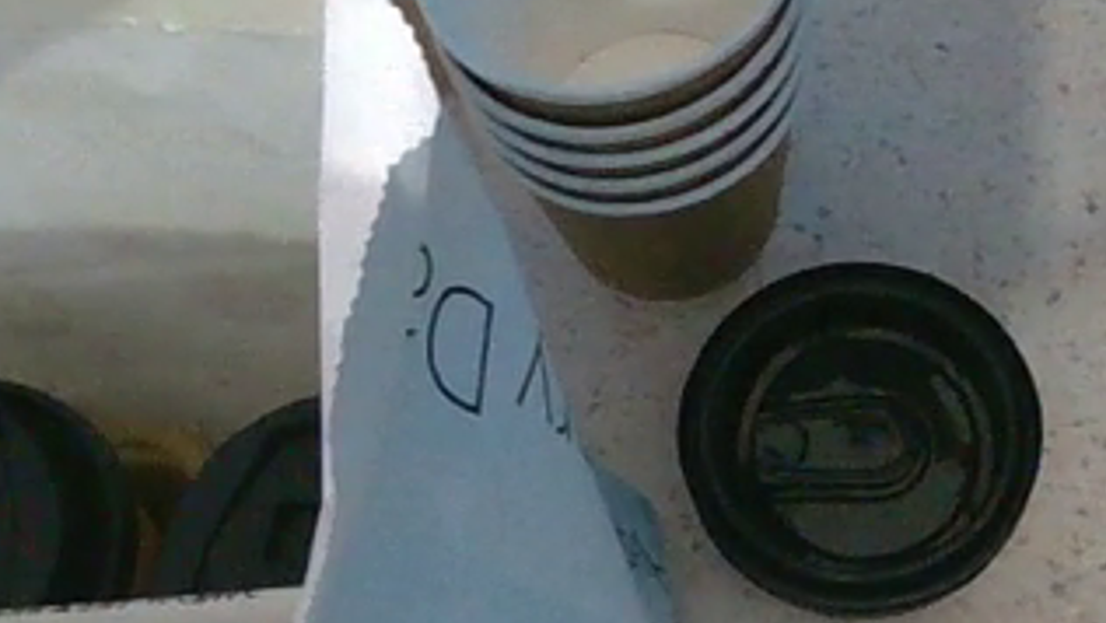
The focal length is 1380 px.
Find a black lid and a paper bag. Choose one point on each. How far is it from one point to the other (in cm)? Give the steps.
Black lid: at (862, 428), depth ≈ 36.2 cm
Paper bag: at (29, 155), depth ≈ 28.2 cm
Offset across the image ≈ 20.0 cm
Depth offset = 36.2 - 28.2 = 8.0 cm
Distance = √(offset across the image² + depth offset²) = √(20.0² + 8.0²) = 21.5 cm
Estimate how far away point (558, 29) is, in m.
0.374
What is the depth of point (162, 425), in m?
0.385
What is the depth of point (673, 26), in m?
0.383
